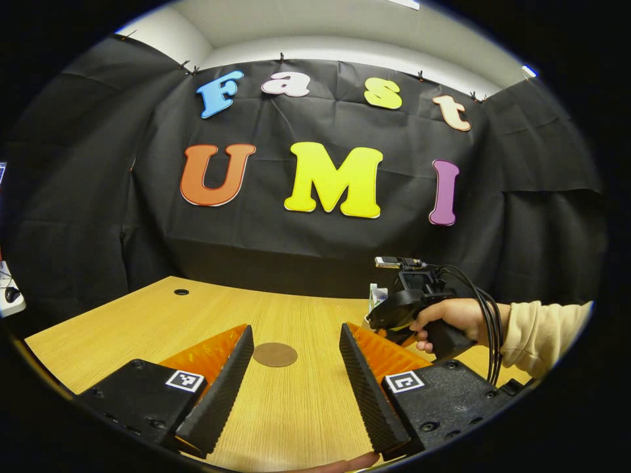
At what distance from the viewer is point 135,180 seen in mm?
574

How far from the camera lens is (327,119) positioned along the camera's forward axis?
2.390 ft

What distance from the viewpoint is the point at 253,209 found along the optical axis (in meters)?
0.704

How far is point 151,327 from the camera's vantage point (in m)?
0.317

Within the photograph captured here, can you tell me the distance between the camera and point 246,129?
2.301 feet

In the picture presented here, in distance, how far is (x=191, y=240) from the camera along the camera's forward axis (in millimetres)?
670

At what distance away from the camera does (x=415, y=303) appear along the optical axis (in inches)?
8.87

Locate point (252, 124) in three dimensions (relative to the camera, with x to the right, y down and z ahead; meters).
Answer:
(-0.242, -0.514, 0.705)

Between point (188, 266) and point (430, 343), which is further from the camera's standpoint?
point (188, 266)

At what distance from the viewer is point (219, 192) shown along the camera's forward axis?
68.7cm

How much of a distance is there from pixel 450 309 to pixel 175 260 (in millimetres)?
840

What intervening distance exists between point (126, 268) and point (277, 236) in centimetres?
65.3

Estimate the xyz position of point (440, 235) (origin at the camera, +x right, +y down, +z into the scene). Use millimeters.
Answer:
(512, -8, 754)

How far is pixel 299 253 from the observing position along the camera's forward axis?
71.9 centimetres

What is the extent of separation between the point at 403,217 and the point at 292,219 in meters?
0.416

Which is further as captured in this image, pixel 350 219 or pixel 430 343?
pixel 350 219

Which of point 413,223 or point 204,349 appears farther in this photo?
point 413,223

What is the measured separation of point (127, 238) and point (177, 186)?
31.4 centimetres

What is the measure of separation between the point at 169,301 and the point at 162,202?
42.6cm

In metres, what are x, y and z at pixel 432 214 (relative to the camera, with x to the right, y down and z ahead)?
(0.467, -0.102, 0.744)

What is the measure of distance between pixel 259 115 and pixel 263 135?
0.124 meters

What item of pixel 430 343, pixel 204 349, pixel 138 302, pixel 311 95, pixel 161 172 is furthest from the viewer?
pixel 311 95

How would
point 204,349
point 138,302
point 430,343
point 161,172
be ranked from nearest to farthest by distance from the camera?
point 204,349, point 430,343, point 138,302, point 161,172
